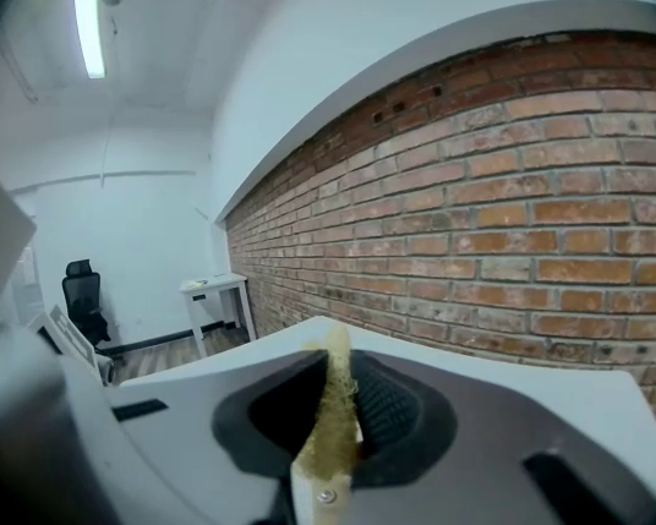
### Tell me if the surface at 211,349 is beyond 70 cm from the camera.
Options: Yes | No
Yes

### distance the surface at 439,313 and the surface at 437,149
Options: 41.5 cm | 85.8 cm | 20.0 cm
41.5 cm

### What distance is the surface at 437,149 from the camera at?
Options: 20.1 cm | 36.4 cm
36.4 cm

